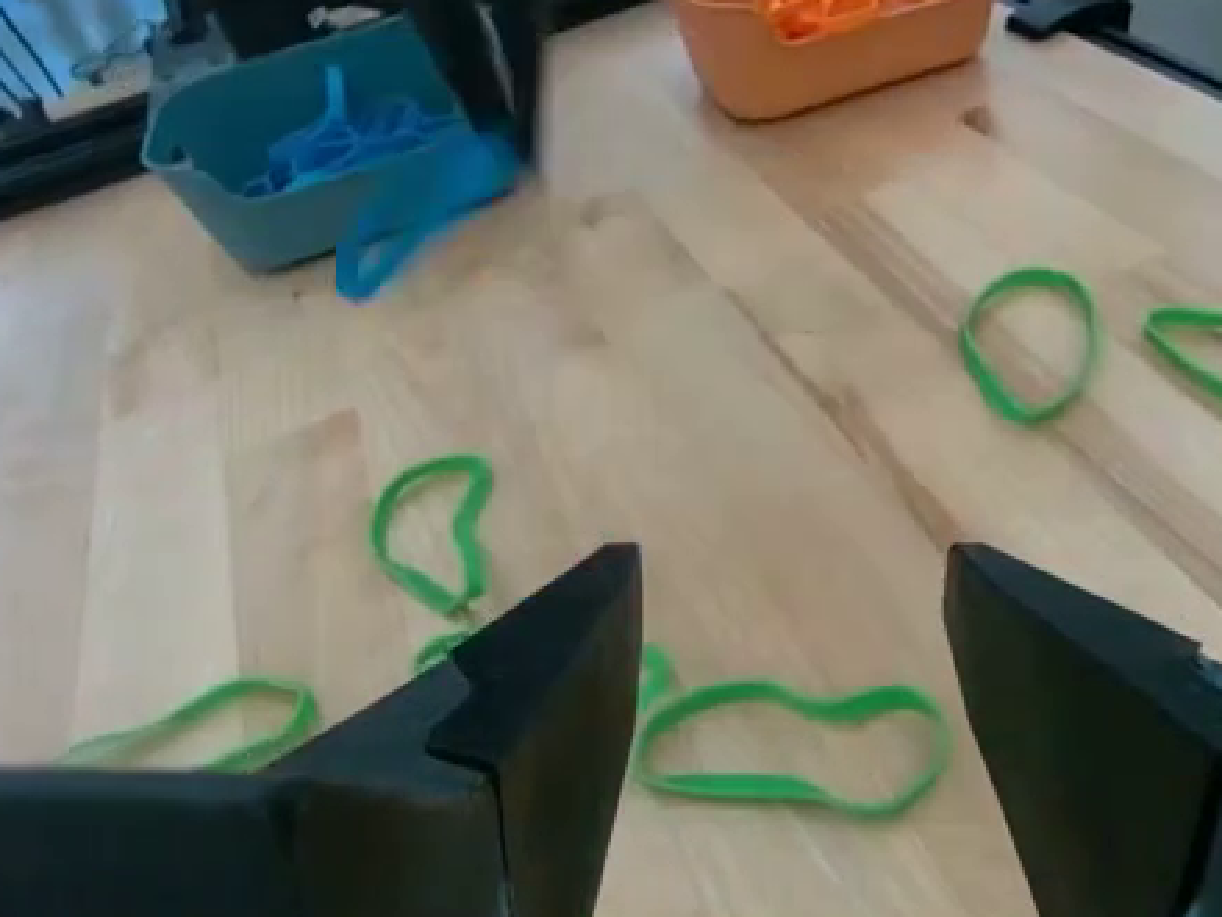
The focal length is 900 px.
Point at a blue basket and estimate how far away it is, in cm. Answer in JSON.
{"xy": [218, 126], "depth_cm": 42.8}
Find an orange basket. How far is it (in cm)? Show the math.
Position in the image: (820, 12)
Opposite edges: (679, 25), (987, 25)
Span in pixels = 987 - 679 = 308 px
True span ~ 14.4 cm
Distance from the camera = focal length * true span / span in pixels = 900 * 14.4 / 308 = 42.1 cm
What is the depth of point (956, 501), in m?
0.252
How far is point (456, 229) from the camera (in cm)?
40.2
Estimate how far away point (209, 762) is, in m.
0.232
